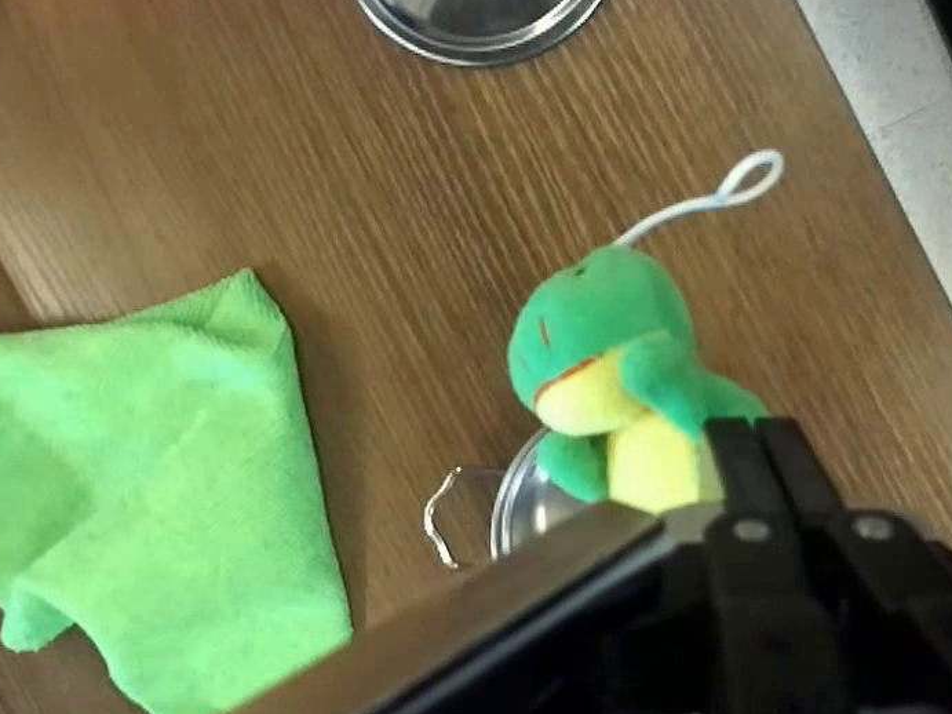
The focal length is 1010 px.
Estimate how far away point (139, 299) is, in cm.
36.4
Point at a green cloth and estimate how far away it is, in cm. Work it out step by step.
Position in the image: (163, 524)
Opposite edges: (68, 326), (146, 708)
Span in the image = sqrt((146 - 68)^2 + (708 - 326)^2) = 390 px
Physical span ≈ 13.7 cm
Depth = focal length * physical span / span in the image = 1010 * 13.7 / 390 = 35.5 cm
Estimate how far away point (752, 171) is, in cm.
32.7
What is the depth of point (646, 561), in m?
0.112
